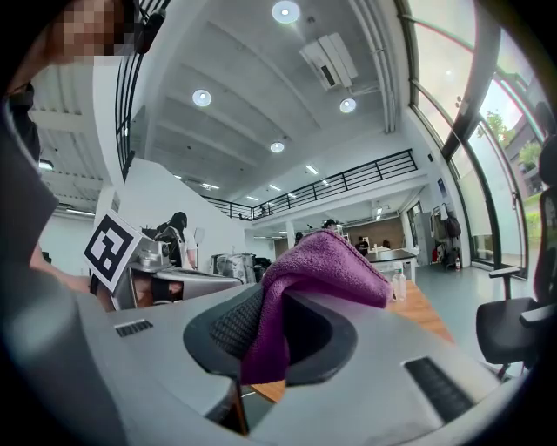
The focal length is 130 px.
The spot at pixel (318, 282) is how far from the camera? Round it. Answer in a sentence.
Along the camera's viewing axis, the spot at pixel (318, 282) is 0.1 meters out.

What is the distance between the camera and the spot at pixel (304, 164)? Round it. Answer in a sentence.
The scene depth at the spot at pixel (304, 164) is 5.0 meters.

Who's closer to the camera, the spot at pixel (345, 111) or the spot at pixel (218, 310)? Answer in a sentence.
Of the spot at pixel (345, 111) and the spot at pixel (218, 310), the shallower in depth is the spot at pixel (218, 310).

